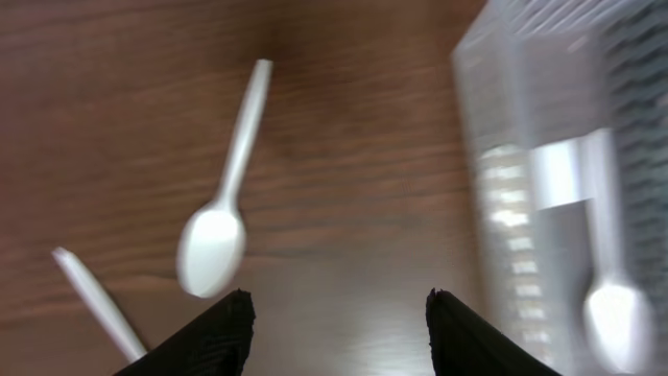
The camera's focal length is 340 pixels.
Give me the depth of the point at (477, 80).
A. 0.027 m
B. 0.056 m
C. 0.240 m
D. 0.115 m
C. 0.240 m

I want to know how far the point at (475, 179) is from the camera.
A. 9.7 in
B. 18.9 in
A. 9.7 in

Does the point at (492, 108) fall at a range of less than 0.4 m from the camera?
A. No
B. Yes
B. Yes

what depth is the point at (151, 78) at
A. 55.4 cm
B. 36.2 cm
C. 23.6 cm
C. 23.6 cm

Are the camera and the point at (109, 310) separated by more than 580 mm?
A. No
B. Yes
A. No

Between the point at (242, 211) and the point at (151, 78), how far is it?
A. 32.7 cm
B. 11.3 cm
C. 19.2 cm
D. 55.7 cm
B. 11.3 cm

